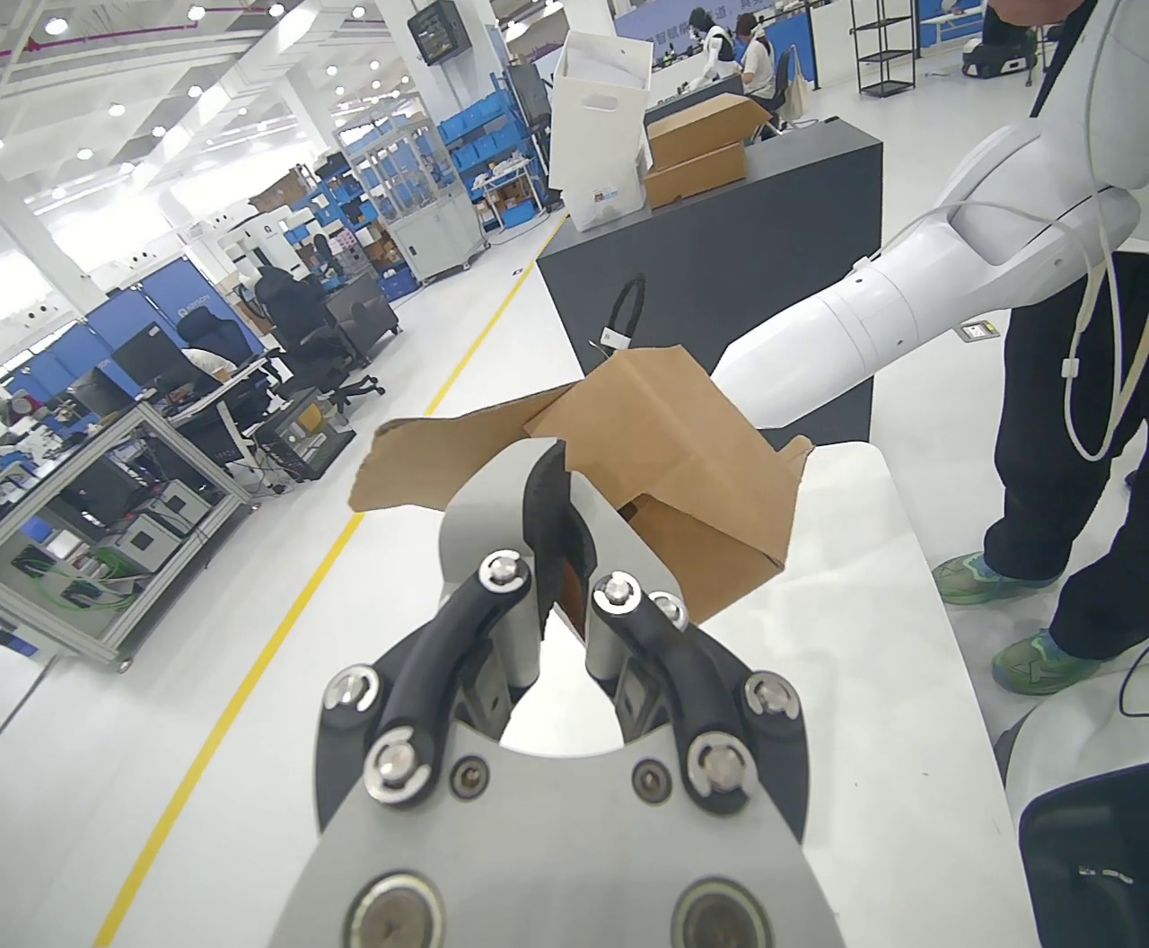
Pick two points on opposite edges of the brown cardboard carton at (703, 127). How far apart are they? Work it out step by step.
Actual size ≈ 22.3 cm
Edge pixels: (650, 147), (761, 107)
Size in pixels = sqrt((761 - 650)^2 + (147 - 107)^2) = 118 px
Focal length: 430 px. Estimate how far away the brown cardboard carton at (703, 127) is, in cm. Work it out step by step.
Distance = focal length * actual size / size in pixels = 430 * 22.3 / 118 = 81.3 cm
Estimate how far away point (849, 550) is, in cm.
47.3
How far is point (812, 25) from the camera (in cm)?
441.1
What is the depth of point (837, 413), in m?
1.155
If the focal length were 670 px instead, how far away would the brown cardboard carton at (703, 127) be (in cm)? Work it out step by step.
Distance = focal length * actual size / size in pixels = 670 * 22.3 / 118 = 126.6 cm
